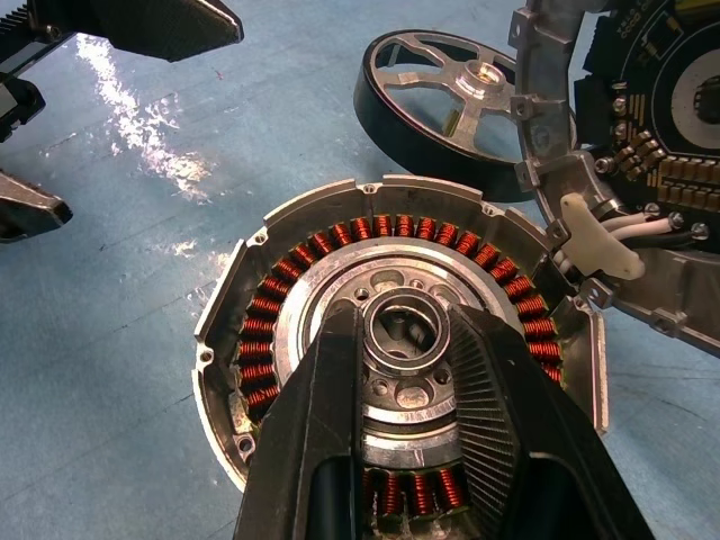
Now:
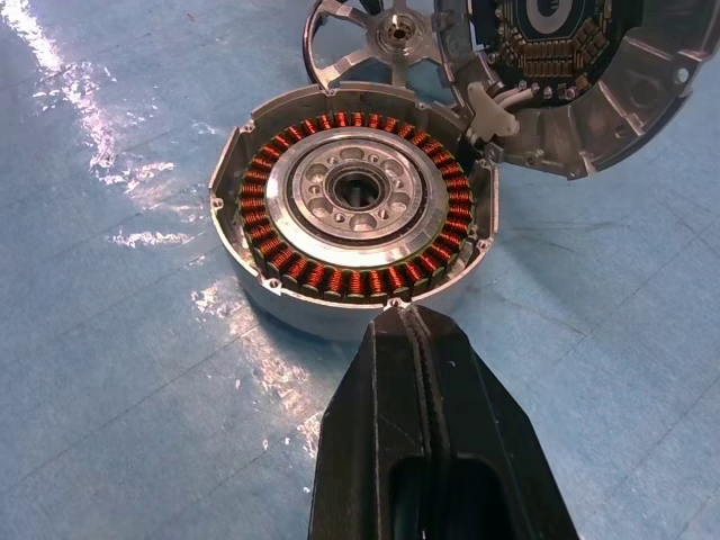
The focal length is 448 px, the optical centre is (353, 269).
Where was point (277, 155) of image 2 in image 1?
[295, 276]
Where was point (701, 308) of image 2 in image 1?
out of view
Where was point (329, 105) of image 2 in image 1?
[367, 203]
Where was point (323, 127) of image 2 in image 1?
[358, 236]
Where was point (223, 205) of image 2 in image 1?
[213, 357]
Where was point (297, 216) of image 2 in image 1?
hidden
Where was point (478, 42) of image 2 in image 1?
[581, 140]
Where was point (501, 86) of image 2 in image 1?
[615, 205]
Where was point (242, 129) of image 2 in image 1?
[251, 242]
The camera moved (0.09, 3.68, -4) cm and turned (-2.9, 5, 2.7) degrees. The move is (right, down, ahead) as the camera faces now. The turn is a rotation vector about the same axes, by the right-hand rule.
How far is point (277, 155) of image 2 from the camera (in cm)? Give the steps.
Same point in image 1: (295, 276)
Lens distortion: small
Without the rotation = (295, 276) rotated by (2.9, -5, -2.7) degrees = (255, 257)
Disparity in y = 257 − 155 = 102 px
Pixels from centre = 257 − 269 = -12 px
Depth = (focal length × move down − pixels from centre × move ahead) ÷ disparity = (448 × 3.68 − (-12) × (-4)) ÷ 102 = (1648.64 − 48) ÷ 102 = 1600.64 ÷ 102 = 15.7 cm
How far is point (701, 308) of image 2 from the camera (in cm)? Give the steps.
Same point in image 1: out of view, so can't triangulate
Depth by eye ≈ 16.2 cm
